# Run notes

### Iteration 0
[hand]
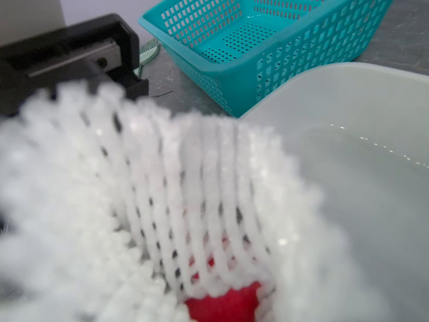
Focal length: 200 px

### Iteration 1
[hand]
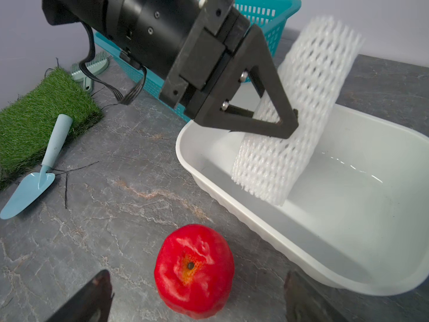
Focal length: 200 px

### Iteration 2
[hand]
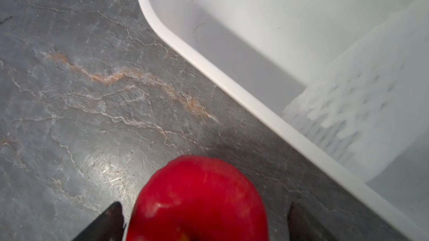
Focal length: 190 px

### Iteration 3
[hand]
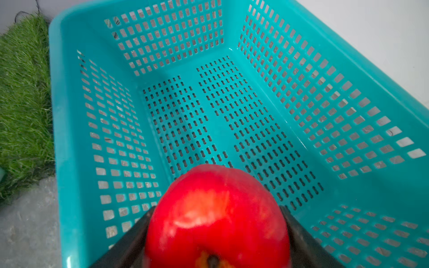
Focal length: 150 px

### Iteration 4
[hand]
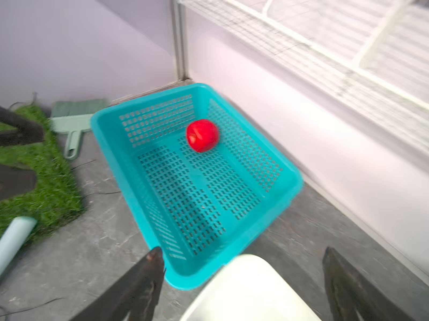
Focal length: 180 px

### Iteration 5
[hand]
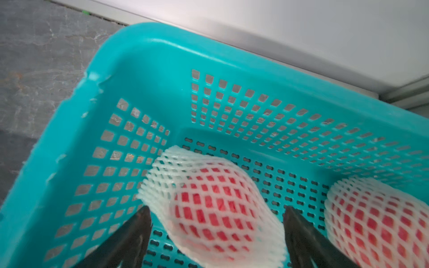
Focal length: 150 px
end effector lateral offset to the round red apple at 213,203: 0.2 centimeters to the left
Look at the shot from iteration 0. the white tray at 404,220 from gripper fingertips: 17.3 centimeters
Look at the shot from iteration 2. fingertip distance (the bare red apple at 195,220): 1.7 centimeters
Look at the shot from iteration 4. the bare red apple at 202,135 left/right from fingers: 9.3 centimeters to the left
